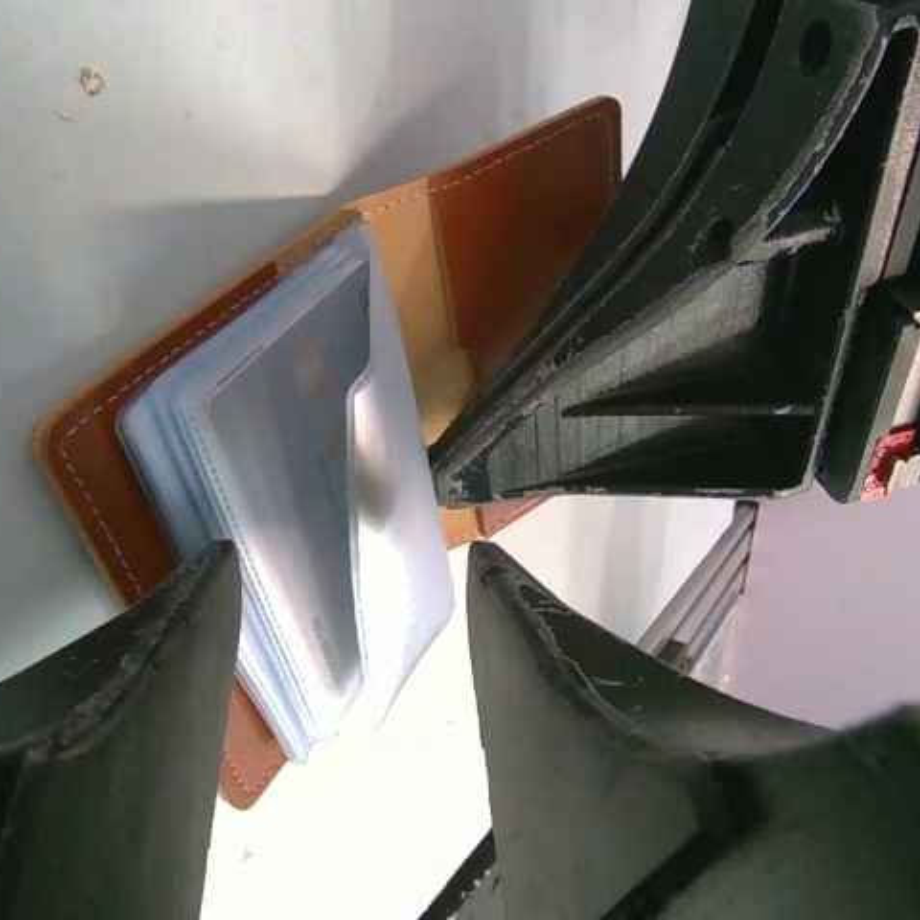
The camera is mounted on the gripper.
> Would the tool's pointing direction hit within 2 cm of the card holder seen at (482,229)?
no
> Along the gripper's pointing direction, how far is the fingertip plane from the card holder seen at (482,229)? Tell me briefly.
Around 8.1 cm forward.
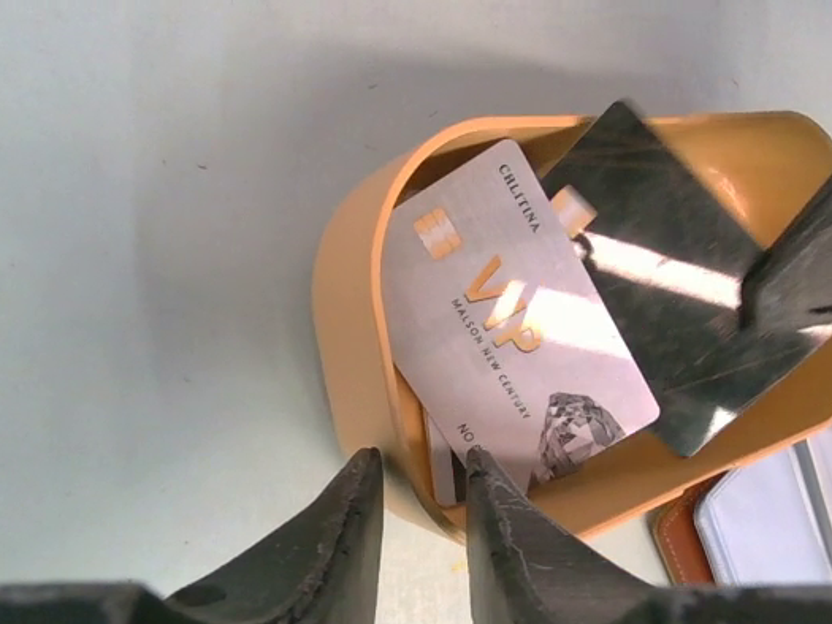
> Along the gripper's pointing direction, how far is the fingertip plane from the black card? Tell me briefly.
Around 5.2 cm forward.
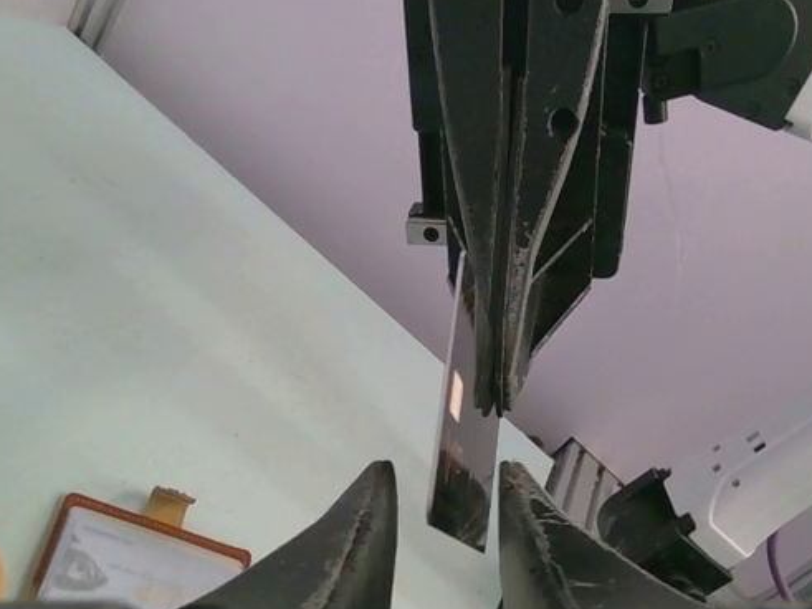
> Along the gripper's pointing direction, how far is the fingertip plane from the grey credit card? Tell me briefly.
Around 3.4 cm forward.
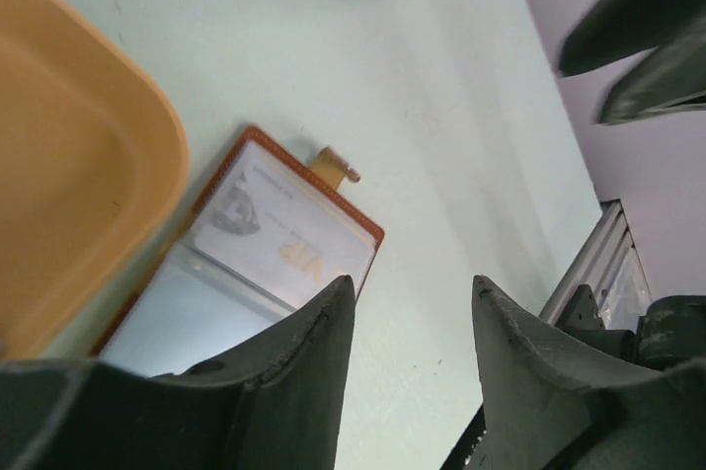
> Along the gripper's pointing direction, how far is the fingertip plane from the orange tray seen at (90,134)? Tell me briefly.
Around 5.7 cm forward.
